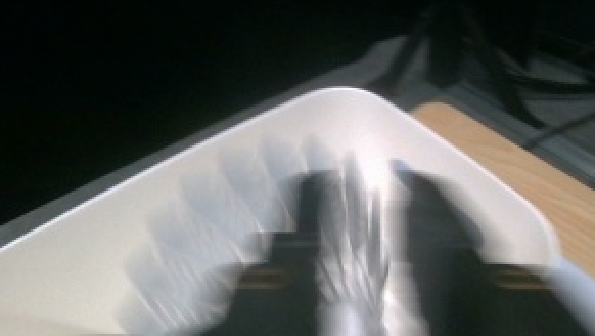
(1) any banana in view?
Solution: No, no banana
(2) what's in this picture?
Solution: Two dark, blurred gripper fingers over a white tray with a pale, streaky, fan-like shape in it, and a wood-coloured surface off to the right.
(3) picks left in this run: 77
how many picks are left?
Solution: There are 77 picks left.
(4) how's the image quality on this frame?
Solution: Blurry, with a very dark background
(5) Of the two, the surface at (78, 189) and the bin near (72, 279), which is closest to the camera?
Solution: The bin near (72, 279).
